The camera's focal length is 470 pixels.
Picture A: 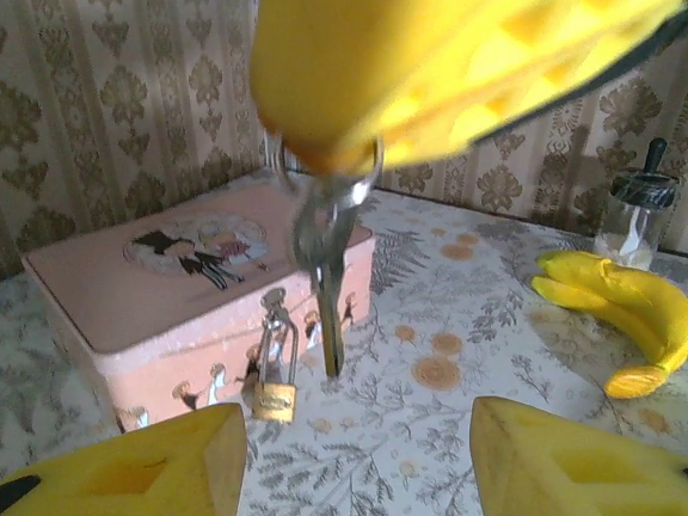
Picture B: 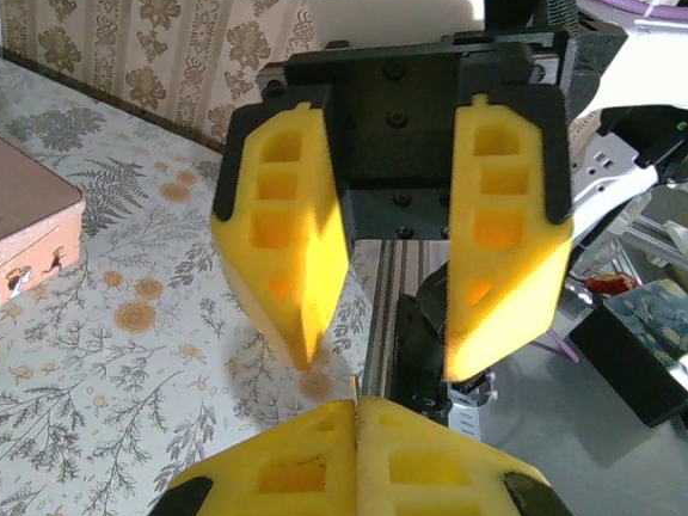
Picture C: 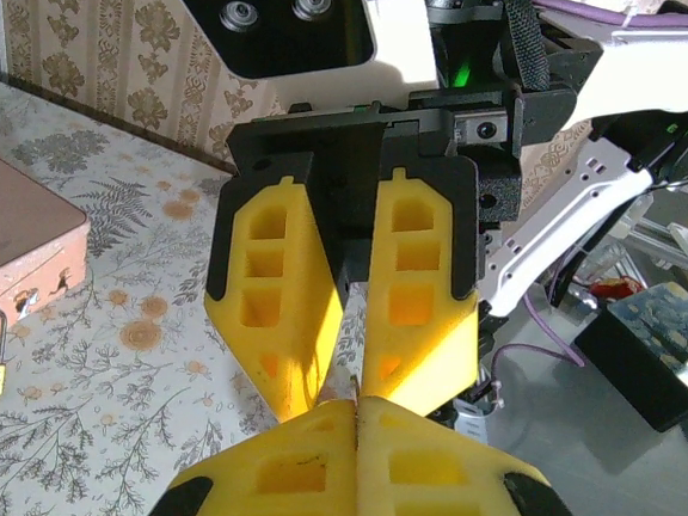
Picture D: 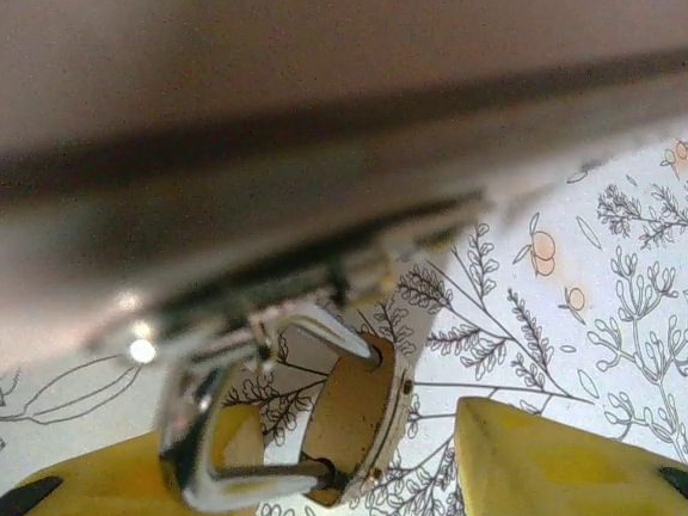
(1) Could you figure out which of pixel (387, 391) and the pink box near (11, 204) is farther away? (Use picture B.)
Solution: pixel (387, 391)
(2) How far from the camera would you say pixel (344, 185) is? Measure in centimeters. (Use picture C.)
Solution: 15.3
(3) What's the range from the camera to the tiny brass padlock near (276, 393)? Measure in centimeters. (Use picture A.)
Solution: 33.5
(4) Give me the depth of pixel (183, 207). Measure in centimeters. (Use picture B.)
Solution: 62.5
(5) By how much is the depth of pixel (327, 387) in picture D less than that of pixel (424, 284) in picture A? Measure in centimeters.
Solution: 42.0
